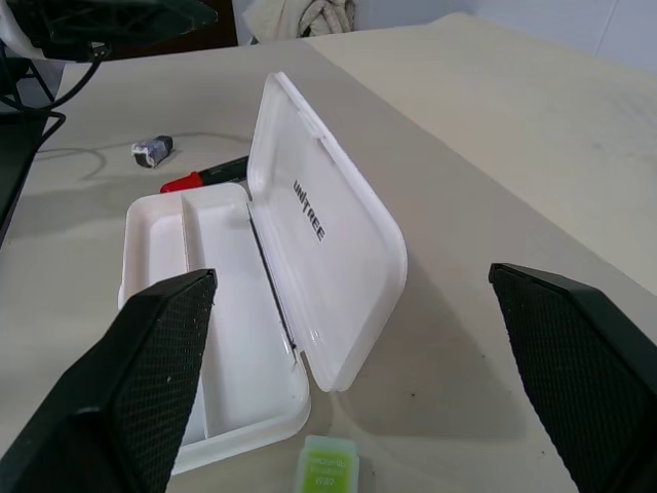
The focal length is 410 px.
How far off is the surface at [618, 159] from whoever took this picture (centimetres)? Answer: 37.9 cm
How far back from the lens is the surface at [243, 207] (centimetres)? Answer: 31.7 cm
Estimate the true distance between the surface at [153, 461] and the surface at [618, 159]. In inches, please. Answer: 17.9 in
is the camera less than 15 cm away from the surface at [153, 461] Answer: yes
